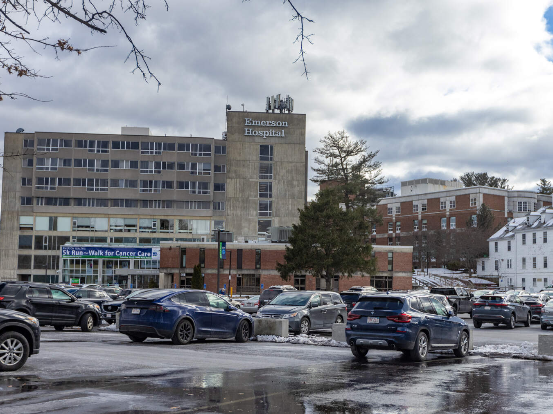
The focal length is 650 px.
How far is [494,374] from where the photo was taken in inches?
520

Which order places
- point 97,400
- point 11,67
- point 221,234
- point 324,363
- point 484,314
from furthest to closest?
point 221,234, point 484,314, point 324,363, point 97,400, point 11,67

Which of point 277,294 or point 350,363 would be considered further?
point 277,294

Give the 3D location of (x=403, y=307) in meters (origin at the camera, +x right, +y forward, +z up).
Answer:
(3.04, 15.41, -2.40)

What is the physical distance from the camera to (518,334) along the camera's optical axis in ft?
92.5

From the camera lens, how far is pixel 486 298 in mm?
34131

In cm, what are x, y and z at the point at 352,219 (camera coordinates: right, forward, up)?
(689, 5858, -111)

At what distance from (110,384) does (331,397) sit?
3.58m

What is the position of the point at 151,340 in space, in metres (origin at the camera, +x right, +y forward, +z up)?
(-3.92, 20.66, -4.22)

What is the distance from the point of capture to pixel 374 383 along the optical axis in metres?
11.5

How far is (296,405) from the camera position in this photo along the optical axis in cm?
897

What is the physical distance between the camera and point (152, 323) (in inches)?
741

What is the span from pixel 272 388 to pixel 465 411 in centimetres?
315

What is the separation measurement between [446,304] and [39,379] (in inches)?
437

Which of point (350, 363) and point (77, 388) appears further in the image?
point (350, 363)

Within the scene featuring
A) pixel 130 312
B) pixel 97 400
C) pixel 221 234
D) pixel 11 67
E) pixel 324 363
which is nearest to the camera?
pixel 11 67

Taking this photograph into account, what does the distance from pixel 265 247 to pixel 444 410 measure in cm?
6421

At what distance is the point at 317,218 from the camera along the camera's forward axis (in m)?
58.1

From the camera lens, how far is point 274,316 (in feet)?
77.3

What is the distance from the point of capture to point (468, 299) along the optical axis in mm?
44008

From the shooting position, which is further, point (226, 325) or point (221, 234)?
point (221, 234)

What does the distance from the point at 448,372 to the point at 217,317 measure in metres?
8.56

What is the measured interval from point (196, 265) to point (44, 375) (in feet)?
164
